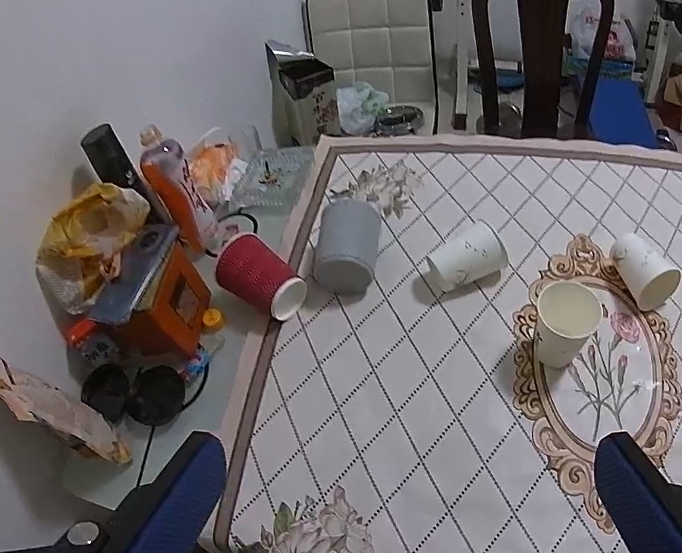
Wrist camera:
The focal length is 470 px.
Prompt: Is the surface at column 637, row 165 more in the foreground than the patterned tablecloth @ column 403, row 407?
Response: No

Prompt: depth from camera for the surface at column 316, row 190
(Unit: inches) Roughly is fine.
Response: 31 inches, roughly.

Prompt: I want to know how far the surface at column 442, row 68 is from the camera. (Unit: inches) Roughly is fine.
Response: That's 92 inches.

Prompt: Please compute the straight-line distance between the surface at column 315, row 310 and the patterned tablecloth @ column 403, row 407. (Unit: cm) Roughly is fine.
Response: About 19 centimetres.

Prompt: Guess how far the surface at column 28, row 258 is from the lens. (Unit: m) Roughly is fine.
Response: 0.53 metres or so.

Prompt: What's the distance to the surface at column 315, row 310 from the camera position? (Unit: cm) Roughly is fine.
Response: It's 63 centimetres away.

